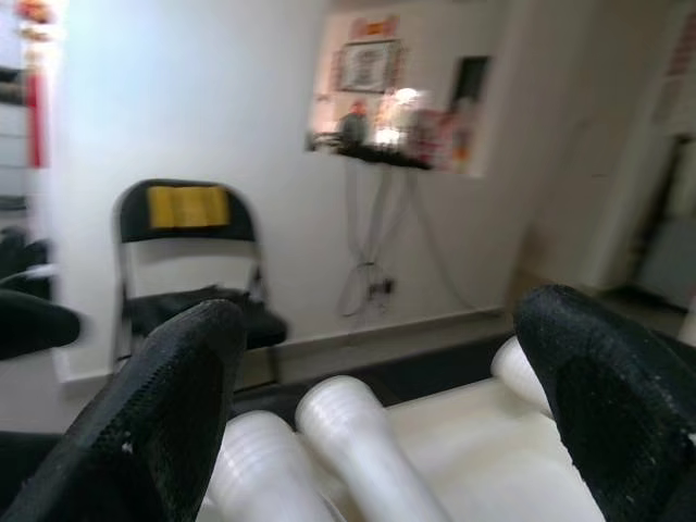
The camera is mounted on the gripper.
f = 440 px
(1) Checking: how far is point 567,419 from my camera right now?
A: 3.1 inches
B: 5.3 inches
C: 1.9 inches
D: 9.0 inches
Solution: A
(2) what is distance of point 567,333 to the camera
A: 1.1 inches
B: 3.1 inches
C: 1.9 inches
Solution: B
(3) Find the depth of point 224,320.
A: 2.1 inches
B: 9.7 inches
C: 3.4 inches
D: 5.8 inches
Solution: C
(4) Determine whether point 407,451 is positioned farther from the camera than point 363,371.
A: Yes
B: No
Solution: B
